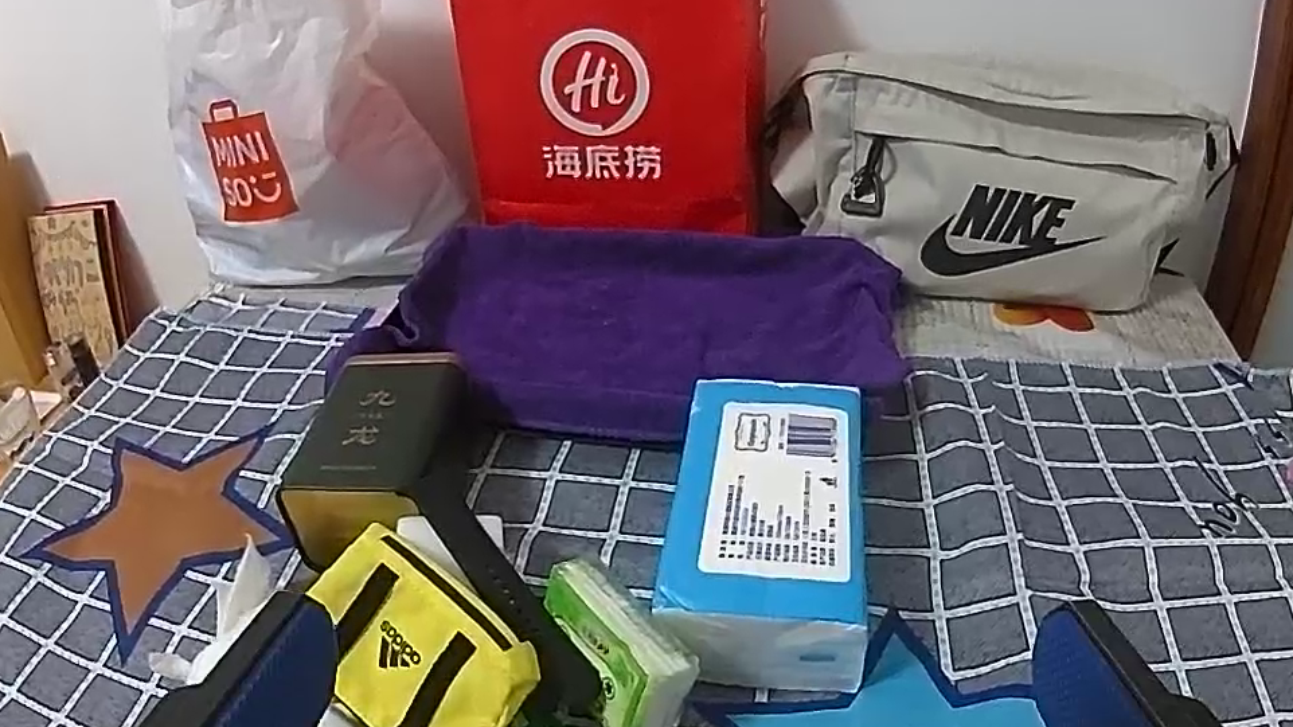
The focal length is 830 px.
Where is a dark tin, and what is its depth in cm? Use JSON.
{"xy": [382, 446], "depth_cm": 40.1}
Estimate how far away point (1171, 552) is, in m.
0.392
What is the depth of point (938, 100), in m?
0.581
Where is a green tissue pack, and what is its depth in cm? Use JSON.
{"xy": [624, 655], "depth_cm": 31.2}
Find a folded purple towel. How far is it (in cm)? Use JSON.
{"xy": [657, 319], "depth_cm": 61.0}
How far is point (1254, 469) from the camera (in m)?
0.450
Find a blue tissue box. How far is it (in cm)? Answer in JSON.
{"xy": [778, 514], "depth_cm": 36.7}
